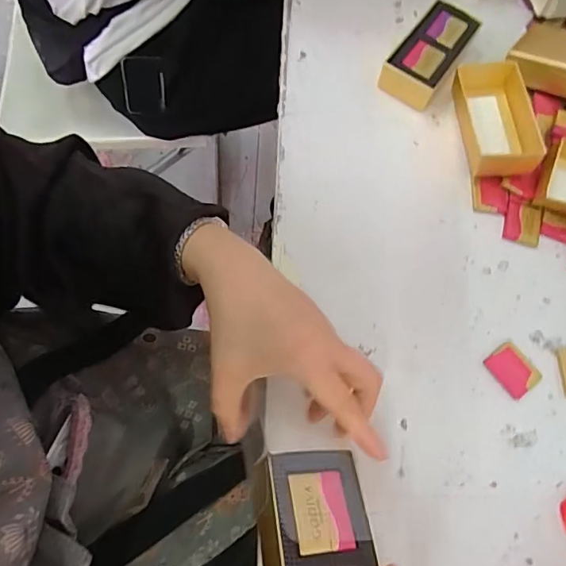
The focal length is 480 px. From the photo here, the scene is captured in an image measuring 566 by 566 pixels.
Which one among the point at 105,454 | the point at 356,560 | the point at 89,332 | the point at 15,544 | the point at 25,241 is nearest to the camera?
the point at 356,560

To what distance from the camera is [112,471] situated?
1.311 feet

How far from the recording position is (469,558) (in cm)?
34.2

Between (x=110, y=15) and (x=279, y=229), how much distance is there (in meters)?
0.452

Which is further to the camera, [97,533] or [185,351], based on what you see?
[185,351]

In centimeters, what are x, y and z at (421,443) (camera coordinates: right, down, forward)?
(10.9, 12.6, 37.2)

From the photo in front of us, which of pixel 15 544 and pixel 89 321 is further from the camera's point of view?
pixel 89 321

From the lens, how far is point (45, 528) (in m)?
0.340

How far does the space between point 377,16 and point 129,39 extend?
1.152ft

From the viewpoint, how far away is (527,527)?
0.356 metres

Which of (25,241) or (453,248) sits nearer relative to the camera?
(25,241)

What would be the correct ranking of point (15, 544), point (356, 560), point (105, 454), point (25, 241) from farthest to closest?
point (105, 454)
point (25, 241)
point (15, 544)
point (356, 560)

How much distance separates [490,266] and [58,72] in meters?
0.700

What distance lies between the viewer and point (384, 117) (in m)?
0.484

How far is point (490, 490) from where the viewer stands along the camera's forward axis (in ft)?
1.191

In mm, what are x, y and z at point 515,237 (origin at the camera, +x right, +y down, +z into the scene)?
(216, -42, 443)

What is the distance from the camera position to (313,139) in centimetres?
46.8

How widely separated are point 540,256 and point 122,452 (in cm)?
41.1

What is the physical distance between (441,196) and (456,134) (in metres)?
0.076

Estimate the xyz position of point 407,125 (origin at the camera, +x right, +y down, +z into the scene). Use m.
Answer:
(0.125, -0.159, 0.483)

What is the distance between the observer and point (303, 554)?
0.229 meters

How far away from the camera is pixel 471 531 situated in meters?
0.351

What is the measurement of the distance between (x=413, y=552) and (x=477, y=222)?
0.286 metres
